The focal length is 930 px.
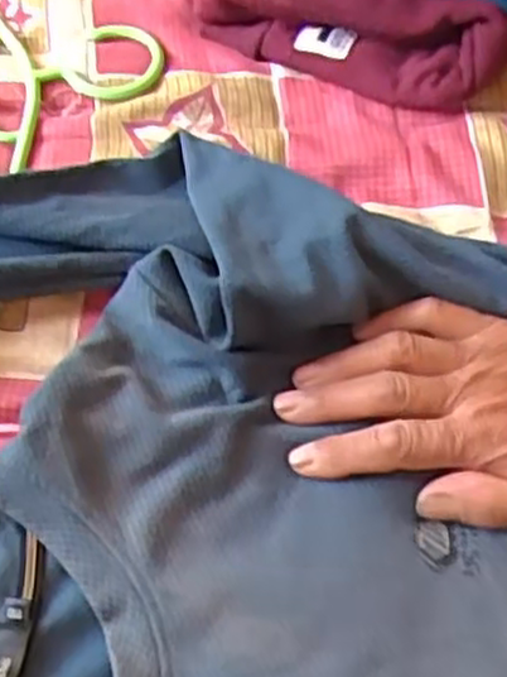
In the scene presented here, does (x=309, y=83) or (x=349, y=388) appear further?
(x=309, y=83)

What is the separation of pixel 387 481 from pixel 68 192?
0.208 meters

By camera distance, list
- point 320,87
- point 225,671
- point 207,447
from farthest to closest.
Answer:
point 320,87 → point 207,447 → point 225,671

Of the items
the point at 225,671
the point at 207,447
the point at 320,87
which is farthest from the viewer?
the point at 320,87

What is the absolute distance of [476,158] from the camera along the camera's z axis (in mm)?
499

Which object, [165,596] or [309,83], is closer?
[165,596]

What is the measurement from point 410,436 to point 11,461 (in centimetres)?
17.1

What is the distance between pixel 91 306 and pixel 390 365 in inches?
5.77

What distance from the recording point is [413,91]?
1.670 feet

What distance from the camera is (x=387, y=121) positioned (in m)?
0.510

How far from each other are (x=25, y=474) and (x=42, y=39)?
27.5 centimetres

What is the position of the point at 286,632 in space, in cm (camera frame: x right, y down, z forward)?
(1.3, 11.7, 37.8)

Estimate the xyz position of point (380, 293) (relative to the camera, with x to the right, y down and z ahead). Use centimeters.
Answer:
(6.0, -2.2, 44.4)

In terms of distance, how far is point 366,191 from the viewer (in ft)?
1.598

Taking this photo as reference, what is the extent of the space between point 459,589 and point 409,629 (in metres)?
0.028

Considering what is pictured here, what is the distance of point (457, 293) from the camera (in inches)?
17.47

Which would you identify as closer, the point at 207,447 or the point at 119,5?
the point at 207,447

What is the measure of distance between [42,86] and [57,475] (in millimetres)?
236

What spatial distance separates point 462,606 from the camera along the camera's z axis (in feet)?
1.267

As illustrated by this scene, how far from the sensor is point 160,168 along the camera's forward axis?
476 millimetres

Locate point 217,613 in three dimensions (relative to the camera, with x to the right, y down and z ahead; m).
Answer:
(-0.015, 0.110, 0.380)

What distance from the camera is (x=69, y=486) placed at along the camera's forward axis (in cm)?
39.3

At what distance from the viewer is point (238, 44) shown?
532mm
